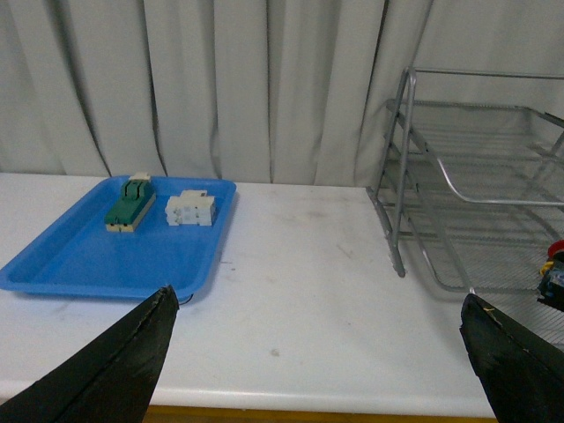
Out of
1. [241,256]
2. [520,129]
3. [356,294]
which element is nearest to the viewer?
[356,294]

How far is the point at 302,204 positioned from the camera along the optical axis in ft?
2.25

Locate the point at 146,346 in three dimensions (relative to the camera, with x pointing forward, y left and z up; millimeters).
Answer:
(82, 32, -31)

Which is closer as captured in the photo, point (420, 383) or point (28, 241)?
point (420, 383)

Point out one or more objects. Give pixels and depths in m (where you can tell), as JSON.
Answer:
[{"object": "green-and-cream switch", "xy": [129, 205], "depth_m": 0.603}, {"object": "rack", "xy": [401, 221]}]

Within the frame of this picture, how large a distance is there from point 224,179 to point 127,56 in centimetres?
28.6

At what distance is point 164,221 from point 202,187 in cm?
11.3

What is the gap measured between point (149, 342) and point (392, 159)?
0.68 metres

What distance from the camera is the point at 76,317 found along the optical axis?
16.92 inches

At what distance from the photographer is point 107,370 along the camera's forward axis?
0.07 metres

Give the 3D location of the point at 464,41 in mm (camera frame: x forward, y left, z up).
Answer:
(573, -301, 288)

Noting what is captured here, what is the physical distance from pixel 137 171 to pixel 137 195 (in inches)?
5.78

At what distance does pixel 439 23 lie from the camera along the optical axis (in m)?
0.56

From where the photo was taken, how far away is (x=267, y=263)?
1.734 ft

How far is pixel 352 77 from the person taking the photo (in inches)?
23.85

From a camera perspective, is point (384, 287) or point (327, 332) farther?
point (384, 287)

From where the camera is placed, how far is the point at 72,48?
0.61m

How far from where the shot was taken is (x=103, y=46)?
1.970 ft
